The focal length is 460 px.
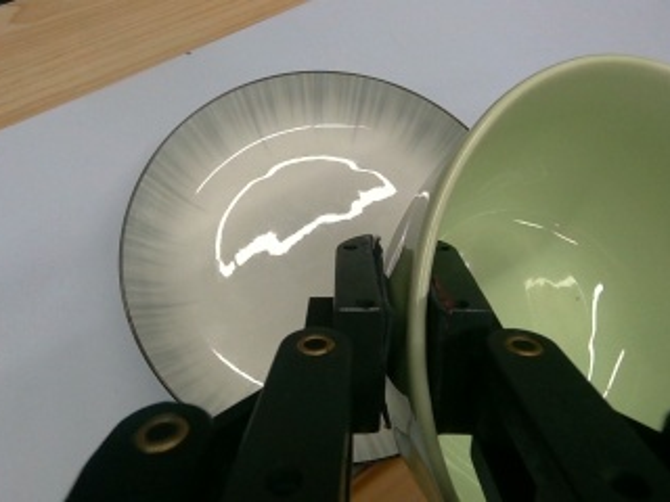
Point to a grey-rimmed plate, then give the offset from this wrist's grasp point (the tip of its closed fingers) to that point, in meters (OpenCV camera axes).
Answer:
(260, 220), offset (-0.049, -0.022, 0.110)

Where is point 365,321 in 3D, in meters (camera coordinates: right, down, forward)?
(0.005, 0.012, 0.079)

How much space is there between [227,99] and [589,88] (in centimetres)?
16.5

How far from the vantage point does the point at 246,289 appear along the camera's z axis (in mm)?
212

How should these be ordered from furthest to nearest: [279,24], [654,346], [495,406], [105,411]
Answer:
[279,24] → [105,411] → [654,346] → [495,406]

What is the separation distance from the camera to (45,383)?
0.639 feet

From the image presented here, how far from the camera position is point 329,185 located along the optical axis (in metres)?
0.23

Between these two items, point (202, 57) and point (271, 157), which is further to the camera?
point (202, 57)

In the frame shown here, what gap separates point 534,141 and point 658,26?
0.969 ft

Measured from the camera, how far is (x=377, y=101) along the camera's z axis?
0.23 metres

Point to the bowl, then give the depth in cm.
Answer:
(616,241), 14.5 cm

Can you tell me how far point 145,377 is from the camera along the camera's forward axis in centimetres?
20.0

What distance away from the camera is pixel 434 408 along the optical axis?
78mm

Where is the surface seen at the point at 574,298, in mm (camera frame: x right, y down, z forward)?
(86, 17, 160)

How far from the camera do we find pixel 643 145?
11.0 centimetres

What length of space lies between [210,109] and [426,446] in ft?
0.61

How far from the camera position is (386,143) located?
0.24 meters

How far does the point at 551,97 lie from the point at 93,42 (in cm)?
27.8

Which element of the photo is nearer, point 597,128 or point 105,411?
point 597,128
